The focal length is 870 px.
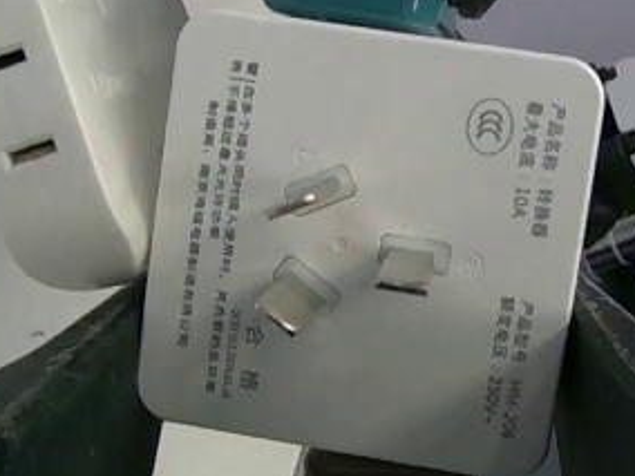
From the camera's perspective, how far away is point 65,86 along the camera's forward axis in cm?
11.6

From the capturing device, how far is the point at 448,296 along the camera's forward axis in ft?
0.387

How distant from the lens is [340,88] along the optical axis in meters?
0.117

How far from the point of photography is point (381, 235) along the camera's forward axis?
11.8cm

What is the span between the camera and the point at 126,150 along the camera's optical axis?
0.407 feet

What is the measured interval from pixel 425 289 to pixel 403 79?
1.12 inches

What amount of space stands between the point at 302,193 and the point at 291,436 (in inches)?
1.35

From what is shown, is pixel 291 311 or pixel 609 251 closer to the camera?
pixel 291 311

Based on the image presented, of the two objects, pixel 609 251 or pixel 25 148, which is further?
pixel 609 251

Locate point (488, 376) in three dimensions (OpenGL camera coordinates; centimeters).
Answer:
(2.3, -1.9, -11.9)

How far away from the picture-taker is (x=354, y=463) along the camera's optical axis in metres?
0.130

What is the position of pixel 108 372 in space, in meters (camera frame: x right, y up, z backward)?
(-0.026, -0.017, -0.115)

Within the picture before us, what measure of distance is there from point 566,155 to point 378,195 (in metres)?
0.026

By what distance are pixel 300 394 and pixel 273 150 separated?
3.4 cm

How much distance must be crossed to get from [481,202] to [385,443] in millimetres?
36

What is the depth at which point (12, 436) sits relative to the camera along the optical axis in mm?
88

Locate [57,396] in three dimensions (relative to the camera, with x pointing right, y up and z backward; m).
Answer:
(-0.028, -0.017, -0.100)

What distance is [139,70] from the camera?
0.439ft

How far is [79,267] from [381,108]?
4.6 cm

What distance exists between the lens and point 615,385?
3.86 inches

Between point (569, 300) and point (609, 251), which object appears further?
point (609, 251)
